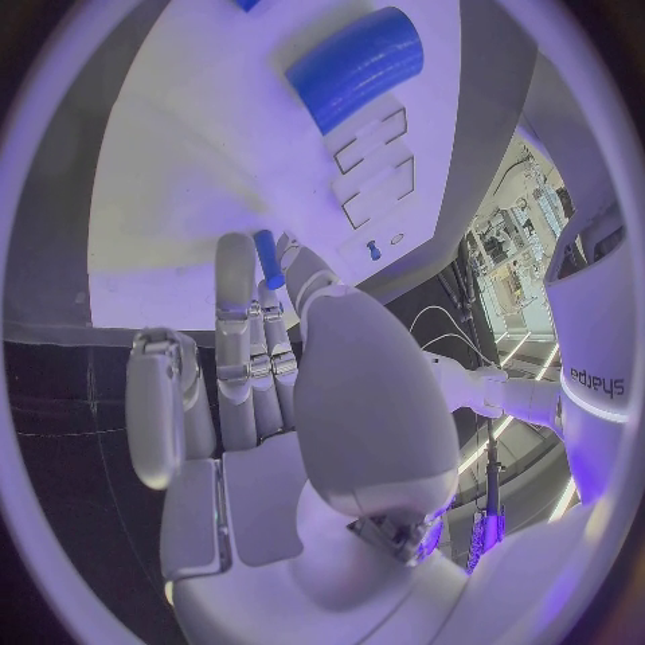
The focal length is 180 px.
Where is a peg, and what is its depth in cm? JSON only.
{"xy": [268, 260], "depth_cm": 13.0}
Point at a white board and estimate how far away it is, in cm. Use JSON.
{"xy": [203, 176], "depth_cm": 8.6}
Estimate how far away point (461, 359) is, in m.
0.615
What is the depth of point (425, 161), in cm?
13.1
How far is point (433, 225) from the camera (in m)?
0.250
